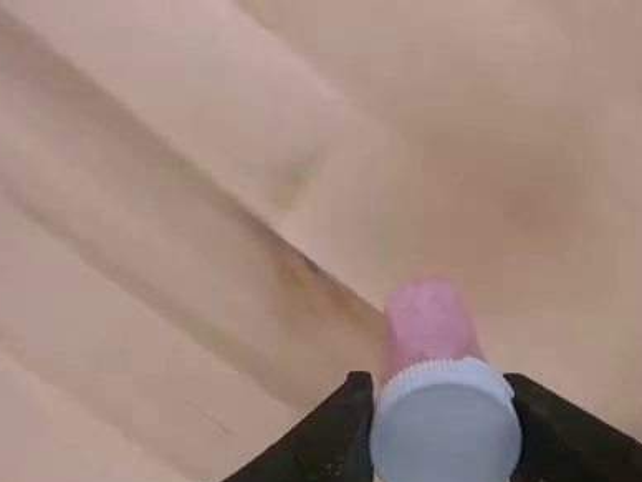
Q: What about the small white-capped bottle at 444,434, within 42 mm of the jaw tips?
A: Yes.
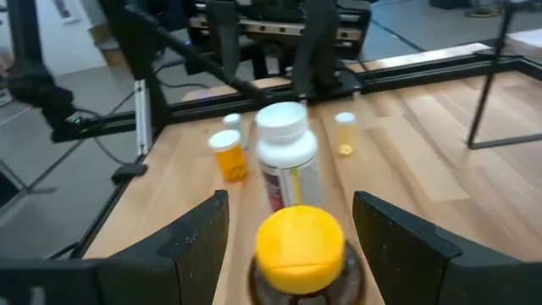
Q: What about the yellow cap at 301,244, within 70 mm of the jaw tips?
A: Yes.
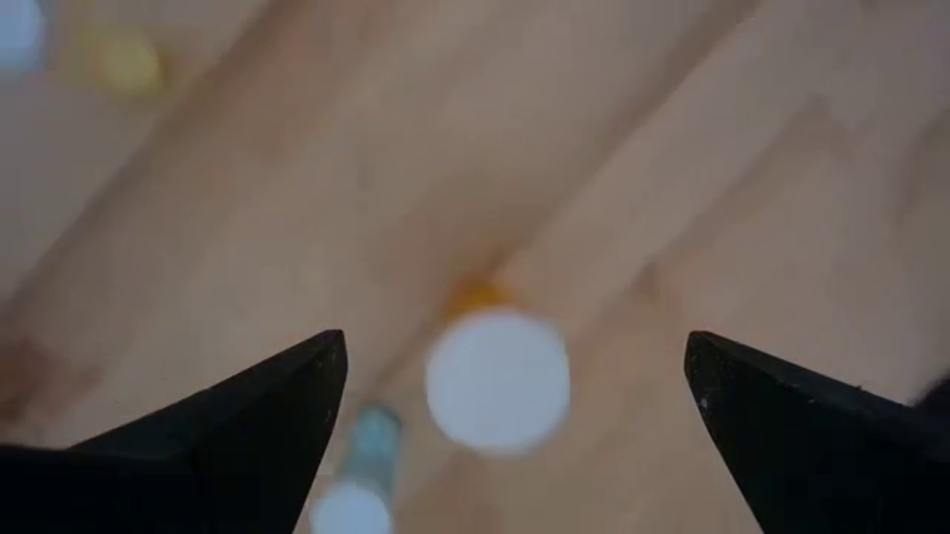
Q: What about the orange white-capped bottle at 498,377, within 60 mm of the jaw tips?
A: Yes.
